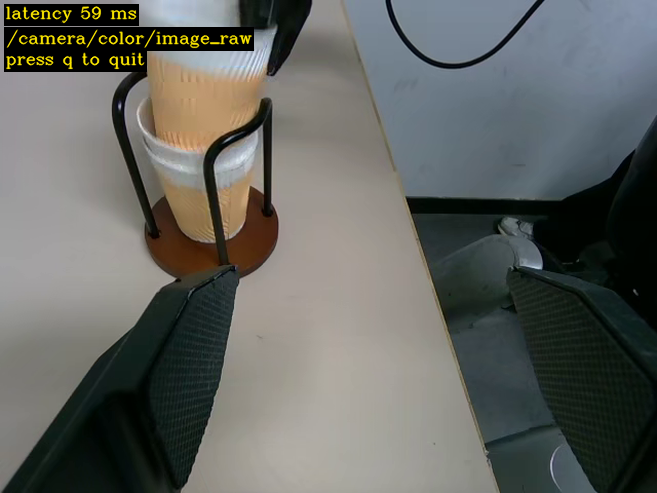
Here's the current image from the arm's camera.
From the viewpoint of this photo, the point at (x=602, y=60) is 94.6 centimetres away.
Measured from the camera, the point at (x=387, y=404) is 26.7 centimetres away.
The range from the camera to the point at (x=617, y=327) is 6.7 centimetres.
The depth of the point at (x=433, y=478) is 24.3 centimetres.
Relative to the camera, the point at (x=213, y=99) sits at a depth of 20.0 centimetres.
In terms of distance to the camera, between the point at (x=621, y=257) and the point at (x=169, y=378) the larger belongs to the point at (x=621, y=257).
